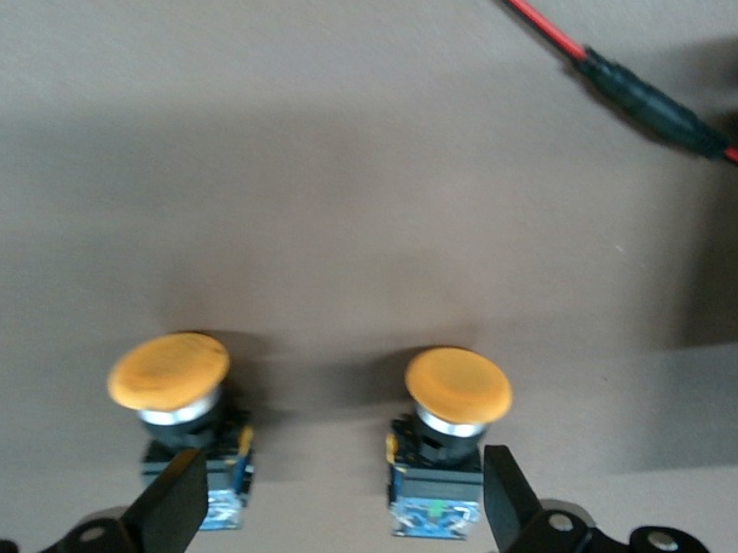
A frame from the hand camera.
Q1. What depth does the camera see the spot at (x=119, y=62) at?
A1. 14.3 centimeters

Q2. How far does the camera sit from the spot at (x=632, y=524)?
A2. 23.7 centimeters

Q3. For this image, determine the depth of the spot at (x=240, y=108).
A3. 15.0 centimeters

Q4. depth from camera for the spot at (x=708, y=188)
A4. 16.5 centimeters

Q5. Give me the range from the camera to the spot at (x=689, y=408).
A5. 20.5 centimeters

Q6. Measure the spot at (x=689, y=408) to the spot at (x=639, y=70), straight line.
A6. 14.8 centimeters

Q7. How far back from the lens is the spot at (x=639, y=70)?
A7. 14.8 centimeters

